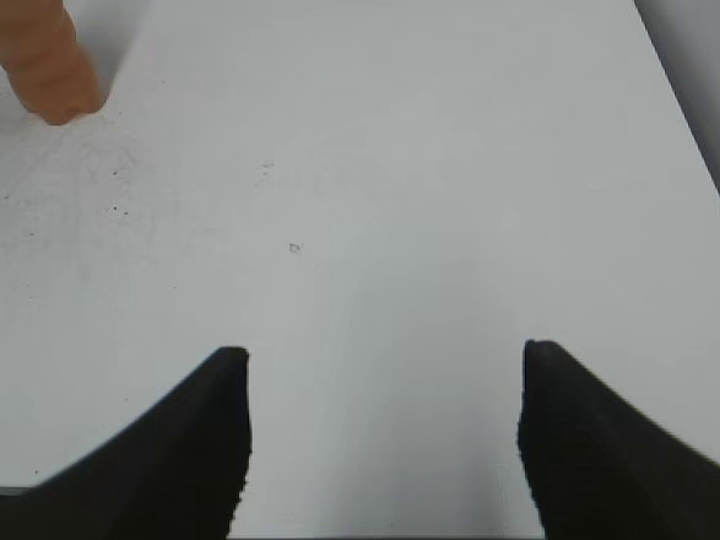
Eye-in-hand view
How far forward along the approach axis does the bottle sit relative to the gripper's fingertips? 35 cm or so.
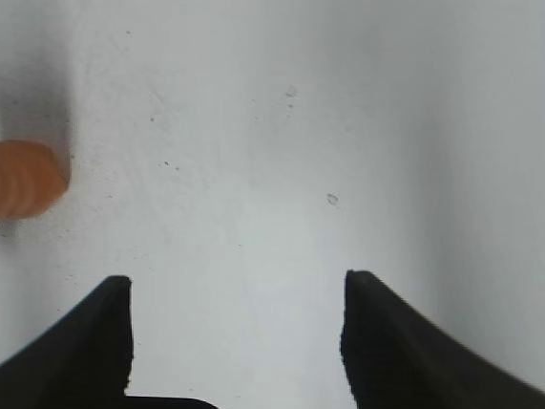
How far forward along the approach axis does the bottle sit relative to the gripper's fingertips? 19 cm or so.
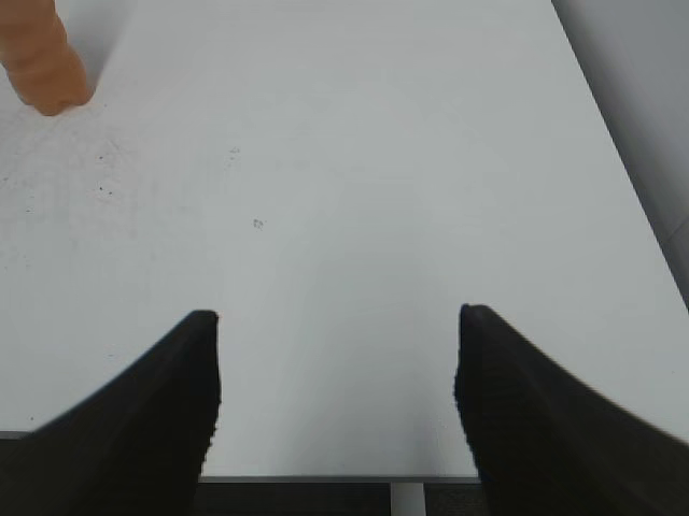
How far forward along the approach axis does the bottle sit relative to the gripper's fingertips? 36 cm or so.
